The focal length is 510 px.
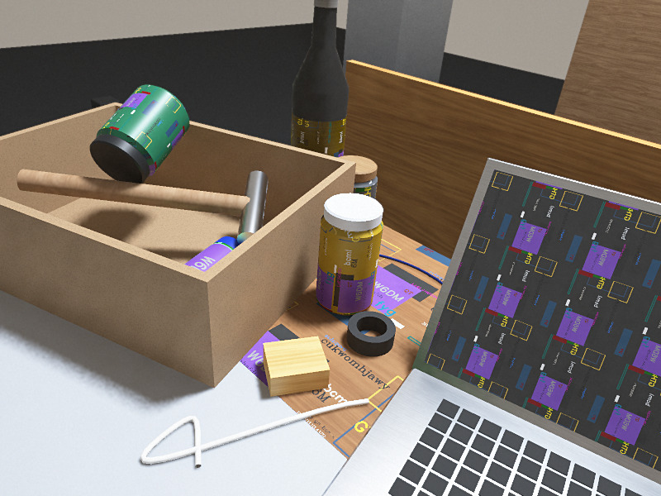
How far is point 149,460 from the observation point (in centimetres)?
40.1

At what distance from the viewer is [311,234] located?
577mm

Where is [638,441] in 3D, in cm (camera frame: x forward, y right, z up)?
(41.3, 24.7, -15.6)

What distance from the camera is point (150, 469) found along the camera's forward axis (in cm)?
40.0

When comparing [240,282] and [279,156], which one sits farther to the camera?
[279,156]

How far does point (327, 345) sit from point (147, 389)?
17.8 centimetres

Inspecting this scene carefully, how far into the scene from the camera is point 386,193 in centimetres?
117.5

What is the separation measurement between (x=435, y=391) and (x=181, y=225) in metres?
0.420

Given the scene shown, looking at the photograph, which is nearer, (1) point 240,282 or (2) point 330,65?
(1) point 240,282

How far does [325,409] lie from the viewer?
0.455 metres

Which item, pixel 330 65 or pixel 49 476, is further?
pixel 330 65

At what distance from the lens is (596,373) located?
1.402 ft

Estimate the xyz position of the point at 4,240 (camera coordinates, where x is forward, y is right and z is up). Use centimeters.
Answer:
(51.9, -32.9, 0.7)

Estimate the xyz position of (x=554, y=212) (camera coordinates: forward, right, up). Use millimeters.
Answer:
(446, 195, 31)

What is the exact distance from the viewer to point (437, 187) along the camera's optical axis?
3.507ft

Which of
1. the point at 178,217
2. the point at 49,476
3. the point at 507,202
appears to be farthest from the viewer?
the point at 178,217

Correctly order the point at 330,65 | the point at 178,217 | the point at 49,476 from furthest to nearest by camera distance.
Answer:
the point at 178,217 > the point at 330,65 > the point at 49,476

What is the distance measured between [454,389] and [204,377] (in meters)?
0.231

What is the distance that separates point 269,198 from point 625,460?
504 mm

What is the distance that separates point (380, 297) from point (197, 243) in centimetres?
25.2

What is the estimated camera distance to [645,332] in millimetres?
413

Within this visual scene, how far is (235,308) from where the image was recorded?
18.29 inches

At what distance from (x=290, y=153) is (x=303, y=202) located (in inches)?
5.90
